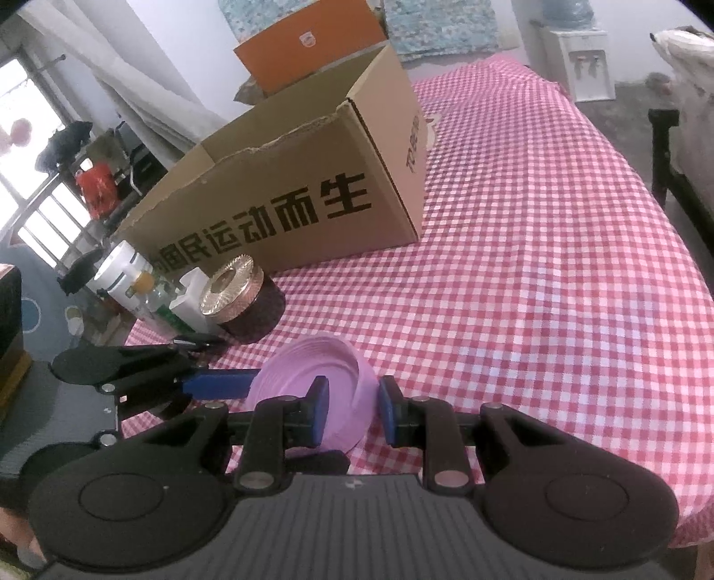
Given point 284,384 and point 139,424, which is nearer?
point 284,384

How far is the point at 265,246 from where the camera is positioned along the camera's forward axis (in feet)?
0.850

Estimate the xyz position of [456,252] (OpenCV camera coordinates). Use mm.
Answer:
(65, -33, 206)

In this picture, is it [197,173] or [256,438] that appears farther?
[197,173]

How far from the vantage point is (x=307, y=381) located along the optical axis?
171 mm

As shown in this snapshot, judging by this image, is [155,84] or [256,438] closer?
[256,438]

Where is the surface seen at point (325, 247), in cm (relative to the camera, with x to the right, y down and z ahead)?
(-2.2, -4.3, 24.9)

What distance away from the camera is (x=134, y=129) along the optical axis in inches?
41.62

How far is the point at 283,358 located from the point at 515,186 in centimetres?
20.1

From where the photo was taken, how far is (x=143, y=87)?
2.837 feet

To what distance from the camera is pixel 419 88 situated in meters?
0.428

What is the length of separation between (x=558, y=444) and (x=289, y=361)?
0.458 feet

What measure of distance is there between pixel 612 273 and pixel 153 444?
8.29 inches

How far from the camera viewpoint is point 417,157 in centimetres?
26.5

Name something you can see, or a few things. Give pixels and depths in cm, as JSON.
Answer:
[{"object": "white bottle", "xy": [121, 272], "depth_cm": 25.2}]

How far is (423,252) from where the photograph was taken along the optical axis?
219 millimetres

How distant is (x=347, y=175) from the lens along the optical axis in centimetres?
19.1

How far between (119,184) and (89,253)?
44.6cm
